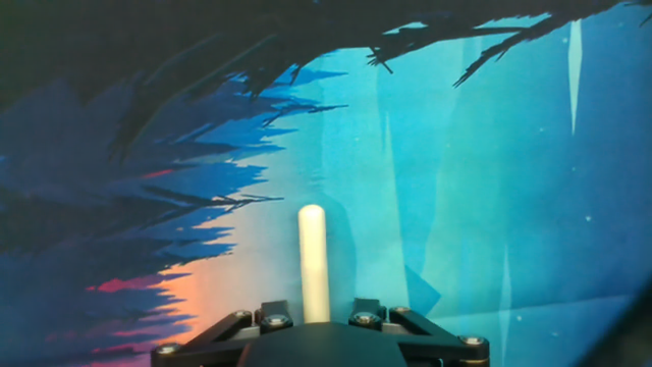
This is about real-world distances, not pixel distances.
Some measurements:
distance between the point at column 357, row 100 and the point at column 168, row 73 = 4.2 inches
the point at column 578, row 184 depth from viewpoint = 10.9 inches
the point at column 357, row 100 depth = 10.5 inches
